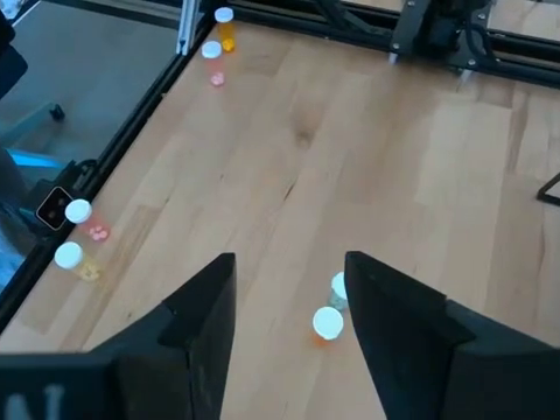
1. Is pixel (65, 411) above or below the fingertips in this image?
below
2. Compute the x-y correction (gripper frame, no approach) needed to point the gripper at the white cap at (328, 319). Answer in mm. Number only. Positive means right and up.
[51, -155]
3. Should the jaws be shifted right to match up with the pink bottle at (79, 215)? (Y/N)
N
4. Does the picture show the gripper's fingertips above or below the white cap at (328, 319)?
above
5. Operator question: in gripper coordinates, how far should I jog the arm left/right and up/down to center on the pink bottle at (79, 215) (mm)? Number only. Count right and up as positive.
[-207, -96]
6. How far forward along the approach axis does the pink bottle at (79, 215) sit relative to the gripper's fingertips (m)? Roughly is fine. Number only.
0.28
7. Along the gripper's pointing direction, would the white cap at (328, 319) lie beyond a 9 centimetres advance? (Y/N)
Y
